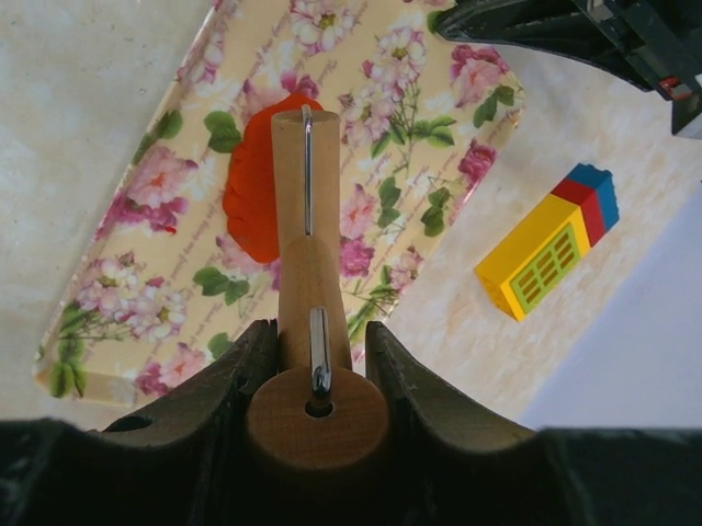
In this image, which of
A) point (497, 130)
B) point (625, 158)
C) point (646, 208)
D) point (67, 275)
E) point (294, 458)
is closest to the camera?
point (294, 458)

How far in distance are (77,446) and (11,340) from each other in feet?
0.835

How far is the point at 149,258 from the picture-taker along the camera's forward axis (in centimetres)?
25.5

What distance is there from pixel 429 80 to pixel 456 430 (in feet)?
0.874

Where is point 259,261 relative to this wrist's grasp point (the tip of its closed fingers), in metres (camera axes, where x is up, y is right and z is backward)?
(0.023, -0.047, -0.143)

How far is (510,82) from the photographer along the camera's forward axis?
1.045 feet

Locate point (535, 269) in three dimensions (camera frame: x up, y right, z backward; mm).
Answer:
(-5, 156, -407)

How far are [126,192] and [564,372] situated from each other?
0.569 metres

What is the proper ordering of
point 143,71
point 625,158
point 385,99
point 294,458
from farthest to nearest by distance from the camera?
1. point 625,158
2. point 385,99
3. point 143,71
4. point 294,458

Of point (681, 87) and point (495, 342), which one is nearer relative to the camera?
point (681, 87)

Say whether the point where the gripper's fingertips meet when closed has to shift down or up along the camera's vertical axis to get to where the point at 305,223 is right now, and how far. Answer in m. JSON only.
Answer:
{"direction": "up", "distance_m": 0.036}

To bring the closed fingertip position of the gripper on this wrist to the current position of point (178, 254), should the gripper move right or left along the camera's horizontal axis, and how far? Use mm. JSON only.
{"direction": "left", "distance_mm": 87}

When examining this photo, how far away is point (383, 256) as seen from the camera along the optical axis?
0.348 metres

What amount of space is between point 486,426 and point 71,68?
0.218m

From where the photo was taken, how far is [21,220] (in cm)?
21.6

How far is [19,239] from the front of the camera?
0.219 m

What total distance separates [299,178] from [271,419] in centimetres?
10.8

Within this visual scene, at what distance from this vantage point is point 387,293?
1.189 ft

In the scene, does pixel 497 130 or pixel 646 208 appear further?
pixel 646 208

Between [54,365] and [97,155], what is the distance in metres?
0.122

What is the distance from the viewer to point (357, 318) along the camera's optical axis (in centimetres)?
36.4

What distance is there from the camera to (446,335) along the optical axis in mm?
445

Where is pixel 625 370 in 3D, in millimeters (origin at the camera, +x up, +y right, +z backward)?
(-129, 328, -573)

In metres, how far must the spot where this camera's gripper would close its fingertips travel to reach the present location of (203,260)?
0.146

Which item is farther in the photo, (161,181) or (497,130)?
(497,130)

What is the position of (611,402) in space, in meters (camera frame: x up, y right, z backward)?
(-0.167, 0.311, -0.572)

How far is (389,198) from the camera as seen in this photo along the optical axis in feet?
1.067
